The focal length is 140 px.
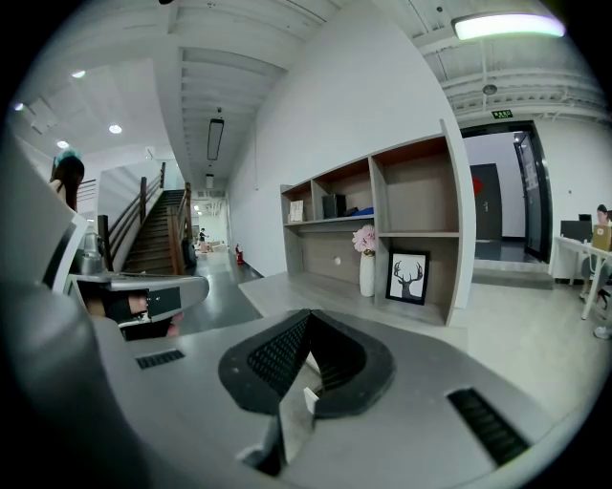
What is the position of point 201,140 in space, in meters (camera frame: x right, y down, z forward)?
(-2.119, -1.935, 2.057)

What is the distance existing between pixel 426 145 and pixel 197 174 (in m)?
4.806

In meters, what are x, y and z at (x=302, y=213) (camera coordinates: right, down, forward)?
(-0.051, -0.168, 0.877)

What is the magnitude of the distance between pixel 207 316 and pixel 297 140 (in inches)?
68.64

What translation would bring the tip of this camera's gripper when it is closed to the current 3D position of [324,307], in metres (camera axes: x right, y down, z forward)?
(0.060, 0.206, 0.423)

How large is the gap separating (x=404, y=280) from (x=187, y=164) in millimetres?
4303

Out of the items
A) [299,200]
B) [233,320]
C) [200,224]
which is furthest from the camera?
[200,224]

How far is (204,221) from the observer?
3.516 metres

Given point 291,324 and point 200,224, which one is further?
point 200,224

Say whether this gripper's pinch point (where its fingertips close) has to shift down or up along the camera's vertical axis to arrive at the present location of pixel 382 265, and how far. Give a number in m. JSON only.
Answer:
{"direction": "down", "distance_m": 0.036}

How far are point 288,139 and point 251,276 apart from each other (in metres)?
2.021

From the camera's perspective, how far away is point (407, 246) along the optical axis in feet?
1.627

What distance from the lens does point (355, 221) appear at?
0.647 metres

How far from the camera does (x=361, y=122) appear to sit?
1.815 feet

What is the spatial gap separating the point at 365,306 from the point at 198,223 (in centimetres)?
449.1

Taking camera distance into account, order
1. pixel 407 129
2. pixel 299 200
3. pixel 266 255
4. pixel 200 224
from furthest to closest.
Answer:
pixel 200 224 → pixel 266 255 → pixel 299 200 → pixel 407 129

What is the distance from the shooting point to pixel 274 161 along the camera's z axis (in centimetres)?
131.1

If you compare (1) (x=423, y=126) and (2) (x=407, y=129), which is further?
(2) (x=407, y=129)

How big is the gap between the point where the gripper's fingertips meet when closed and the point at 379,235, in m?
0.424

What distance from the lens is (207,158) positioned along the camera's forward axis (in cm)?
221.5

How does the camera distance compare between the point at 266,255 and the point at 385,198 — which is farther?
the point at 266,255

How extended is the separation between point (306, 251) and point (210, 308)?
4.054 feet

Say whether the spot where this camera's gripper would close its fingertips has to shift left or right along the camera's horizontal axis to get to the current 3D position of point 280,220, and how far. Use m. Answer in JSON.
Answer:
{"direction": "left", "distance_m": 0.281}

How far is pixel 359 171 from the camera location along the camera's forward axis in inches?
22.75

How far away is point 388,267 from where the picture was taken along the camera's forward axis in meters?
0.534

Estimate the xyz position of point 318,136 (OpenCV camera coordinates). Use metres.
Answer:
(0.050, -0.660, 0.792)

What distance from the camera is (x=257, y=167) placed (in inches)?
67.41
